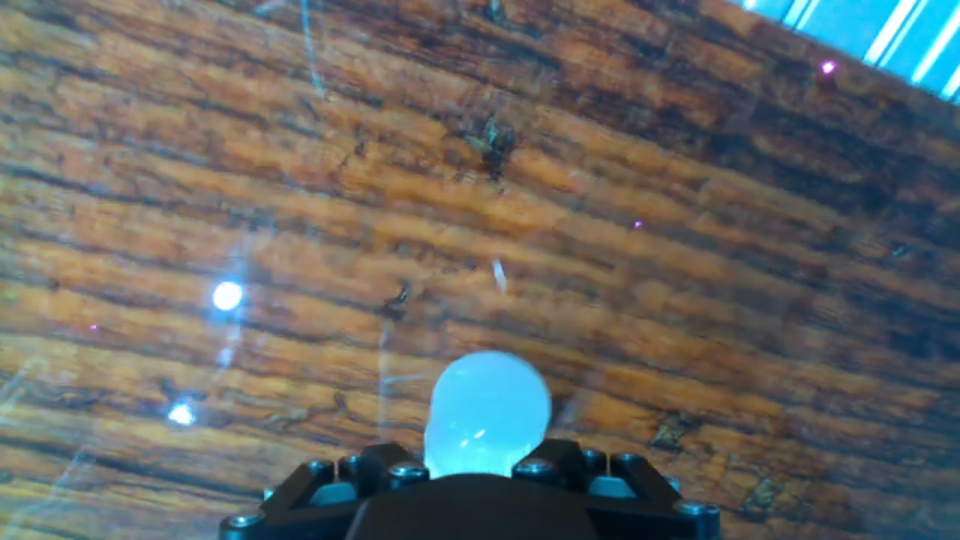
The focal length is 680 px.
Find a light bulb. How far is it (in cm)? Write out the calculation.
Pixel: (488, 422)
Edges: (431, 414), (549, 414)
Apparent span = 549 - 431 = 118 px
Real span ≈ 4.8 cm
Distance = focal length × real span / apparent span = 680 × 4.8 / 118 = 27.7 cm
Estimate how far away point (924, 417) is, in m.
0.356
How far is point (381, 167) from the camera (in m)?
0.258
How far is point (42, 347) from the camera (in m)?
0.276
